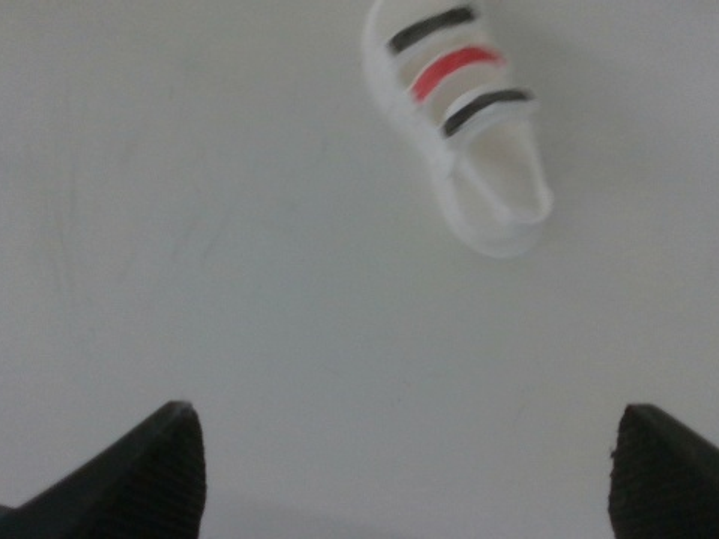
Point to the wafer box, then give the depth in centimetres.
There isn't a wafer box in this view.
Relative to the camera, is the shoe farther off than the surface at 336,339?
No
